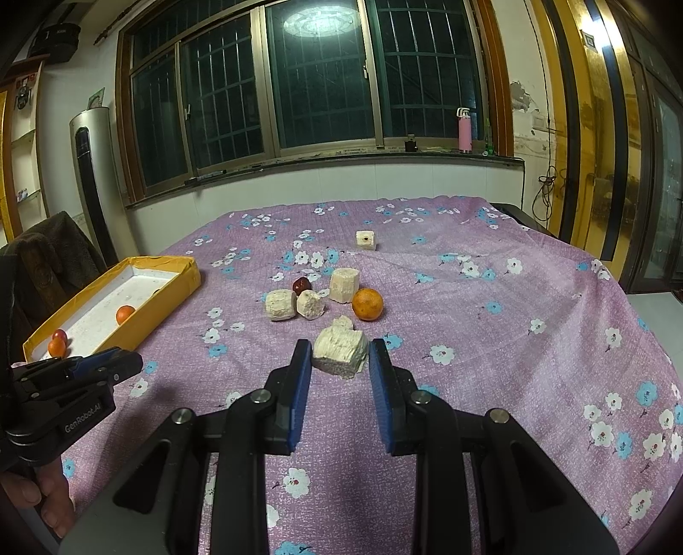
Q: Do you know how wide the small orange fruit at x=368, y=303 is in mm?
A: Looks like 30 mm.
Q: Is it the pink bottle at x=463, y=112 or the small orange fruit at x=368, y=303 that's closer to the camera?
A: Going with the small orange fruit.
